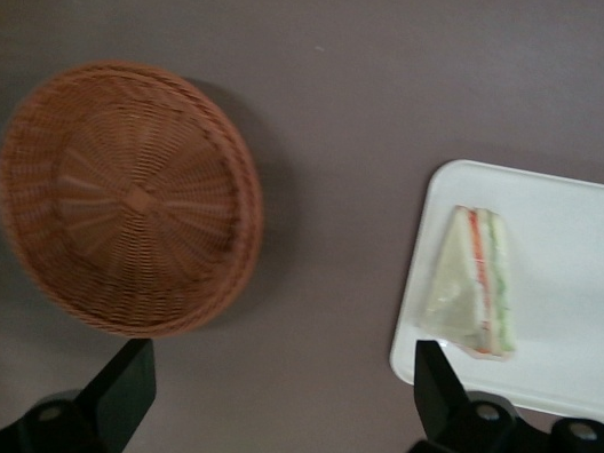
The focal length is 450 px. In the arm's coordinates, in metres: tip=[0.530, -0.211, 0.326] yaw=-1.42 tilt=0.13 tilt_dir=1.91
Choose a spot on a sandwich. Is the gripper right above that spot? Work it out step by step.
Sandwich: pixel (474, 284)
Where the gripper would land: (345, 194)
Error right in the picture ~ 0.141 m
Error up in the picture ~ -0.097 m
Picture right, in the arm's axes = (cos(yaw), sin(yaw)) = (cos(-1.42), sin(-1.42)) = (0.150, -0.989)
Picture up, in the arm's axes = (-sin(yaw), cos(yaw)) = (0.989, 0.150)
Move = error right * picture right + error up * picture up = 0.141 * (0.150, -0.989) + (-0.097) * (0.989, 0.150) = (-0.075, -0.154) m
Goal = tip + move = (0.530, -0.211) + (-0.075, -0.154) = (0.455, -0.365) m
Distance to move = sqrt((-0.075)**2 + (-0.154)**2) = 0.171 m
Lined up (within 0.02 m)? 0.171 >= 0.02, so no
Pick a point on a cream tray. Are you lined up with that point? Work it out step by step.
Cream tray: pixel (603, 311)
Where the gripper would land: (345, 194)
Error right in the picture ~ 0.278 m
Error up in the picture ~ -0.126 m
Picture right, in the arm's axes = (cos(yaw), sin(yaw)) = (cos(-1.42), sin(-1.42)) = (0.150, -0.989)
Picture up, in the arm's axes = (-sin(yaw), cos(yaw)) = (0.989, 0.150)
Move = error right * picture right + error up * picture up = 0.278 * (0.150, -0.989) + (-0.126) * (0.989, 0.150) = (-0.083, -0.294) m
Goal = tip + move = (0.530, -0.211) + (-0.083, -0.294) = (0.447, -0.505) m
Distance to move = sqrt((-0.083)**2 + (-0.294)**2) = 0.305 m
Lined up (within 0.02 m)? 0.305 >= 0.02, so no
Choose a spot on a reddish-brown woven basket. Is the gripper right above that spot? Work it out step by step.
Reddish-brown woven basket: pixel (129, 198)
Where the gripper would land: (345, 194)
Error right in the picture ~ -0.242 m
Error up in the picture ~ -0.005 m
Picture right, in the arm's axes = (cos(yaw), sin(yaw)) = (cos(-1.42), sin(-1.42)) = (0.150, -0.989)
Picture up, in the arm's axes = (-sin(yaw), cos(yaw)) = (0.989, 0.150)
Move = error right * picture right + error up * picture up = -0.242 * (0.150, -0.989) + (-0.005) * (0.989, 0.150) = (-0.041, 0.239) m
Goal = tip + move = (0.530, -0.211) + (-0.041, 0.239) = (0.489, 0.028) m
Distance to move = sqrt((-0.041)**2 + 0.239**2) = 0.242 m
Lined up (within 0.02 m)? 0.242 >= 0.02, so no
